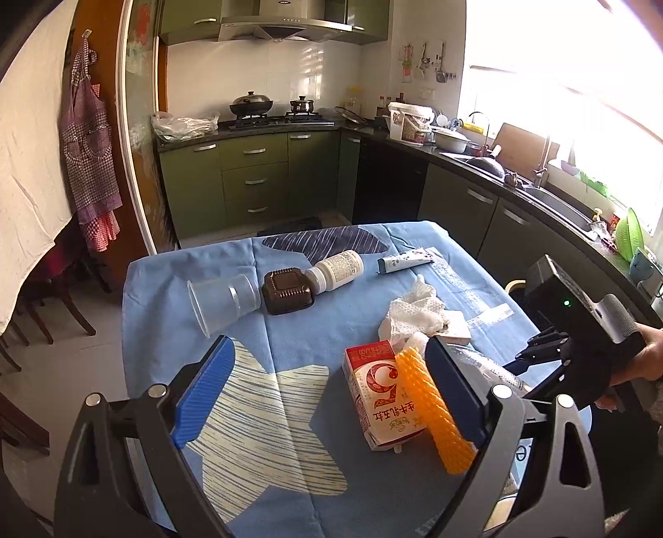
- In terms of depth, which comes first from the camera: the spot at pixel (229, 247) or the spot at pixel (110, 284)?
- The spot at pixel (229, 247)
- Between the spot at pixel (185, 242) and the spot at pixel (229, 247), how far is it, in centimeters?
- 153.3 centimeters
- Between the spot at pixel (185, 242) and the spot at pixel (511, 310), what's closest to the camera?
- The spot at pixel (511, 310)
- Does the spot at pixel (210, 283) appear deeper in the image than the spot at pixel (352, 210)? True or false?
- False
- what is distance of the spot at pixel (234, 368) to the camera
Use centimeters.
- 27.2 centimeters
